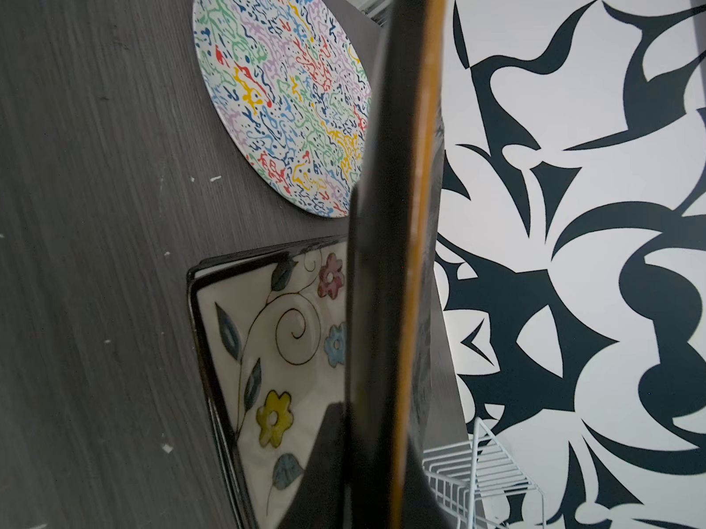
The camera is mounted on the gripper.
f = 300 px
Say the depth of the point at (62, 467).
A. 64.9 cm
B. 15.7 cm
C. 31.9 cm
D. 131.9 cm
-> B
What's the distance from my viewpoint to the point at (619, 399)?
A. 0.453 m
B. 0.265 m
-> A
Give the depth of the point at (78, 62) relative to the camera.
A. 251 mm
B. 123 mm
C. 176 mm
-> C
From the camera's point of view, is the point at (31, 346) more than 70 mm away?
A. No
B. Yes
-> B
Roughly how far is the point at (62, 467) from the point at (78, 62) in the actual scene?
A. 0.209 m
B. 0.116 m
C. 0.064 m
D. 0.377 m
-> A
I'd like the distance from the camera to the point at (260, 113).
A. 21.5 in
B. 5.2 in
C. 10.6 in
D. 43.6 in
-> C
